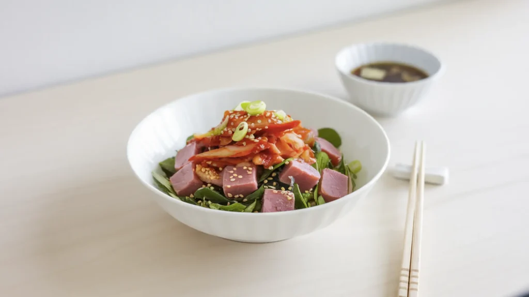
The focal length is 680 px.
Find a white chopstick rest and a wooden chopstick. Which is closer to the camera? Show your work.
White chopstick rest: at (428, 174), depth ≈ 57.4 cm
Wooden chopstick: at (417, 229), depth ≈ 50.7 cm
Compare the depths: 50.7 < 57.4
Closer: wooden chopstick
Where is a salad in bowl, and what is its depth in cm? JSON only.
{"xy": [258, 164], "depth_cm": 51.6}
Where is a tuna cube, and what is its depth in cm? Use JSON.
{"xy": [300, 175], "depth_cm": 51.2}
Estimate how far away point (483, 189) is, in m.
0.572
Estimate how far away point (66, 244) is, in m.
0.519
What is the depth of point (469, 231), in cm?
52.7
